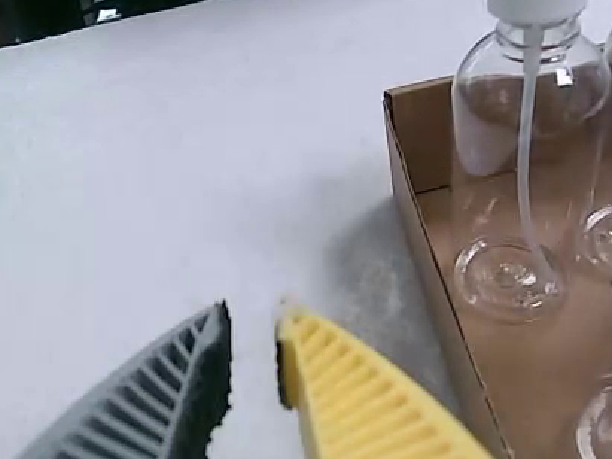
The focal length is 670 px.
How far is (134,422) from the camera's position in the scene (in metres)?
0.096

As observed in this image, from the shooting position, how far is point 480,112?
0.753 feet

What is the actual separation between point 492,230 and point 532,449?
0.273ft

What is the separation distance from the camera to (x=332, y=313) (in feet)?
1.027

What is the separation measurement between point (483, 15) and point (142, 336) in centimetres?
31.9

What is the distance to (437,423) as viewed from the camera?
3.83 inches

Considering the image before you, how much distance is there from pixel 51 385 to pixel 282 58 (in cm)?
27.0

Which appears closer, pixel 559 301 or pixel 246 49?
pixel 559 301

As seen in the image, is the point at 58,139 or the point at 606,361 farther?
the point at 58,139

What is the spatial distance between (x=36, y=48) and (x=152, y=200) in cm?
24.0

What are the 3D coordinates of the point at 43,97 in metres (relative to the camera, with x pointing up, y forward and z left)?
(0.097, 0.484, 0.193)

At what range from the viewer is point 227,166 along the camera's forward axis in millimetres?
399

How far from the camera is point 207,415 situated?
0.110 metres

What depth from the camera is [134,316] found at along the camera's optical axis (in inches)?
12.97

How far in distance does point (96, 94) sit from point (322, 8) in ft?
0.598

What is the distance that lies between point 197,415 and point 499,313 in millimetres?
214

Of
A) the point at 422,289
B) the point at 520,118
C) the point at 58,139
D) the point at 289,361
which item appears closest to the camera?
the point at 289,361

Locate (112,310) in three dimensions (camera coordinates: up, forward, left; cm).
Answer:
(-4.0, 33.4, 9.6)

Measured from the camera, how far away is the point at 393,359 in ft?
0.957

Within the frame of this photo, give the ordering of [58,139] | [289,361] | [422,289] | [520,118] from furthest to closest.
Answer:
[58,139] > [422,289] > [520,118] > [289,361]

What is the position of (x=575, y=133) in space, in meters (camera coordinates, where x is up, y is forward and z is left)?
(0.032, 0.225, -0.089)

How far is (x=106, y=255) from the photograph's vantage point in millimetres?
362

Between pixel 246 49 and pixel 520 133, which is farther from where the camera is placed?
pixel 246 49
